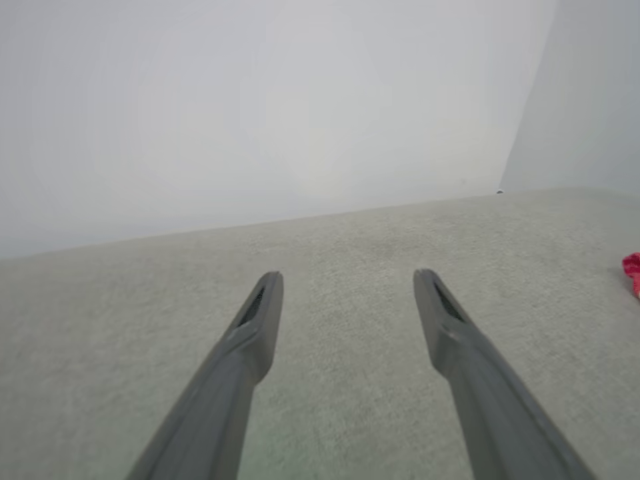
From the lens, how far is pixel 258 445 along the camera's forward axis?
0.488 ft

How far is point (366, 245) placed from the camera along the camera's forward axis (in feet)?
0.960

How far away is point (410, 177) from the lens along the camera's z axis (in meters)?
0.588

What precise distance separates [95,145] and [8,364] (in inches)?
11.35

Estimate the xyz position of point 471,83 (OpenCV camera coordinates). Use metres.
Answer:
(0.259, -0.270, 0.534)

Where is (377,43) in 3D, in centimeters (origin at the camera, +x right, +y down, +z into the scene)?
(8.0, -27.9, 44.7)

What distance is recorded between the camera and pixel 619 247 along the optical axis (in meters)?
0.294

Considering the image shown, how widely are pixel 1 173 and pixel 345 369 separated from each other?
17.34 inches

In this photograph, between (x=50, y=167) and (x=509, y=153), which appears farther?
(x=509, y=153)

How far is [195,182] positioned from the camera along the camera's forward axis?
45.8 cm

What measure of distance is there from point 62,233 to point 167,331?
32.5 cm

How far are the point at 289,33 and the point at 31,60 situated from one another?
27.3 centimetres

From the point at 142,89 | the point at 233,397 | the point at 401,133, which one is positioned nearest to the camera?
the point at 233,397

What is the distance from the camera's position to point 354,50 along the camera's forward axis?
443mm

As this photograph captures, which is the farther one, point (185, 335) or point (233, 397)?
point (185, 335)

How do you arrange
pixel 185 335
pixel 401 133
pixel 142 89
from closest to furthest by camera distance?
pixel 185 335, pixel 142 89, pixel 401 133

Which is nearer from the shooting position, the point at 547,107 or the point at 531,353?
the point at 531,353

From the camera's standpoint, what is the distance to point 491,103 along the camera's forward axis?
22.49 inches

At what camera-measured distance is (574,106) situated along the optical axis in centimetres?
65.3

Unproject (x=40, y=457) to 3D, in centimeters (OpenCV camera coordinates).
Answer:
(-12.0, 9.3, 14.7)

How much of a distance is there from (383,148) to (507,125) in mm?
283

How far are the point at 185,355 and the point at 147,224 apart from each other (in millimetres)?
324

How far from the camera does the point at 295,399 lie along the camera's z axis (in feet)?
0.547
